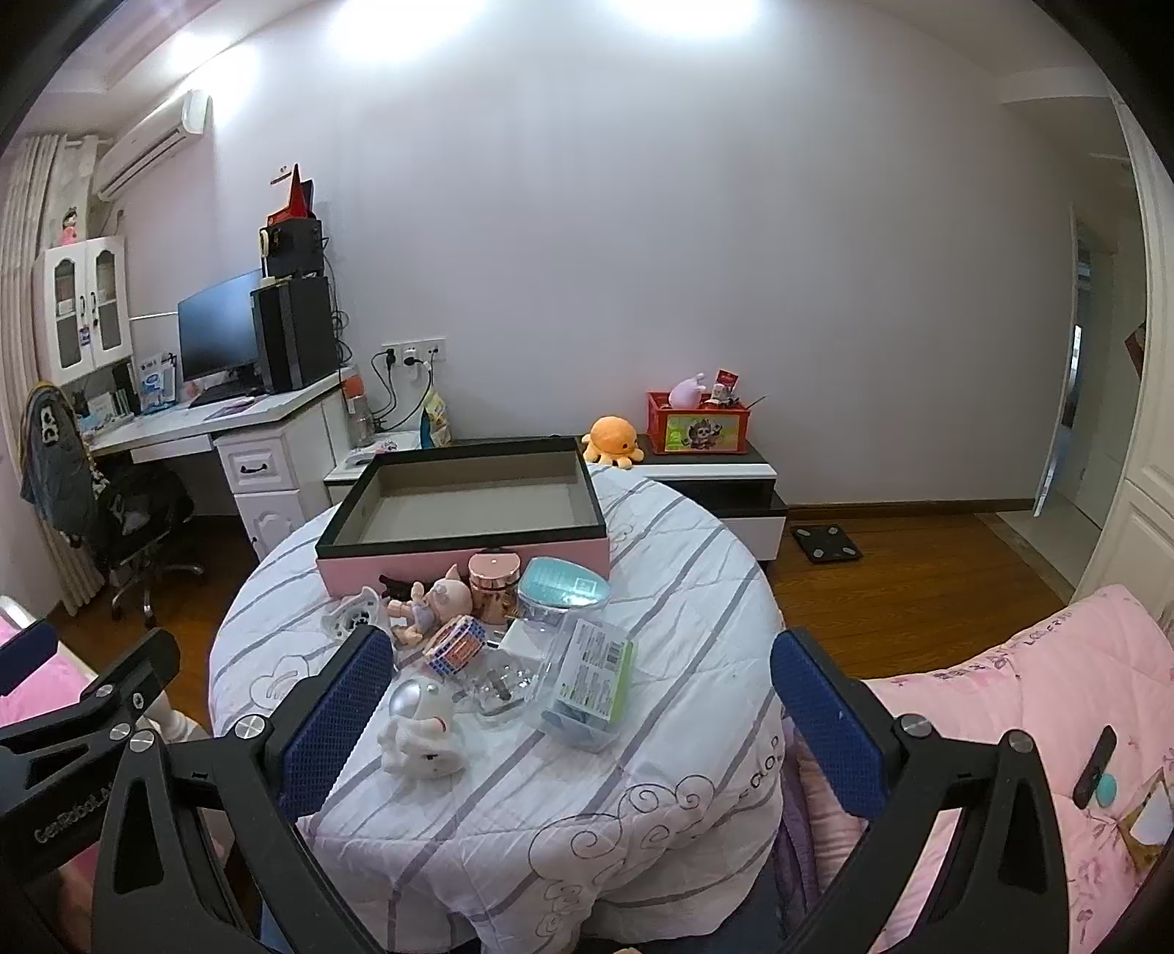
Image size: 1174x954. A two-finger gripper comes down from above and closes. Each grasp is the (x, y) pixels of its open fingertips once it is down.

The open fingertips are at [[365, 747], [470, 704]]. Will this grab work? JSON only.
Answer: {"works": true}

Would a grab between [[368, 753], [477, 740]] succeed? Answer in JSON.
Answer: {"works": true}

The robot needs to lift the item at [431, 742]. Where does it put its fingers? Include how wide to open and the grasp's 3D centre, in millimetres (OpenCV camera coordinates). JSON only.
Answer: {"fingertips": [[365, 755], [473, 710]], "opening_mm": 82, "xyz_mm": [-104, 150, 255]}

